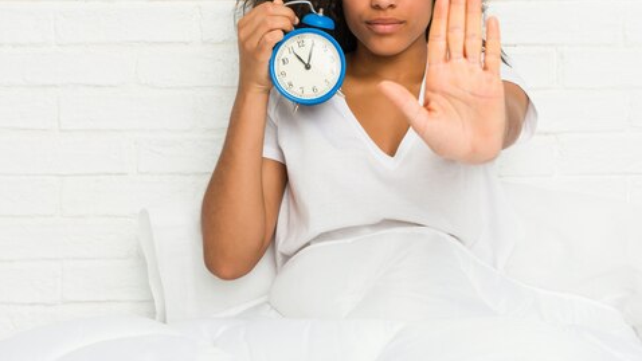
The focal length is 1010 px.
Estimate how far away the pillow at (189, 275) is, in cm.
189.8
